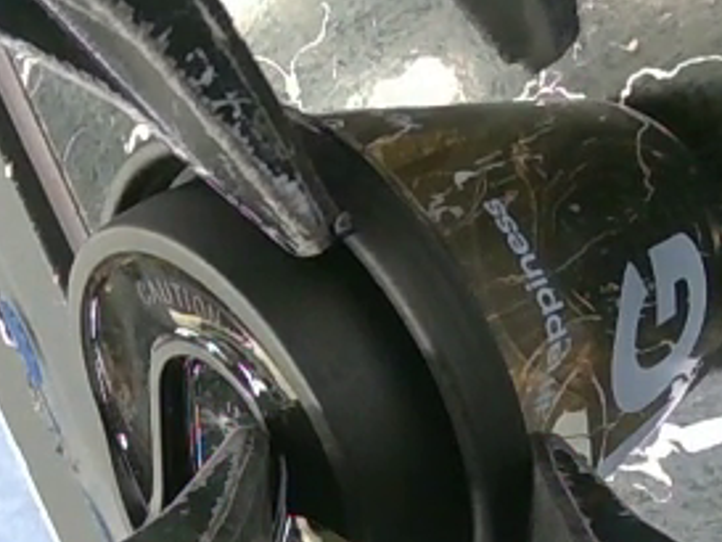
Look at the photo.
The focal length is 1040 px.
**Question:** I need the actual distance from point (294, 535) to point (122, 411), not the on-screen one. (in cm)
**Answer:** About 3.7 centimetres, straight-line.

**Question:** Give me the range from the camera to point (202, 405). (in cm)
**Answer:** The camera is 15.4 centimetres from point (202, 405).

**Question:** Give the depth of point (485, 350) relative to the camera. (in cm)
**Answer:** Looks like 13.0 centimetres.

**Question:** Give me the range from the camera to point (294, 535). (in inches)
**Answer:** That's 5.7 inches.

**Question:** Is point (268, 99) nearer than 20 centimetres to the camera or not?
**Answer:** yes

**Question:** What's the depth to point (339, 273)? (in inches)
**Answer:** The camera is 5.3 inches from point (339, 273).

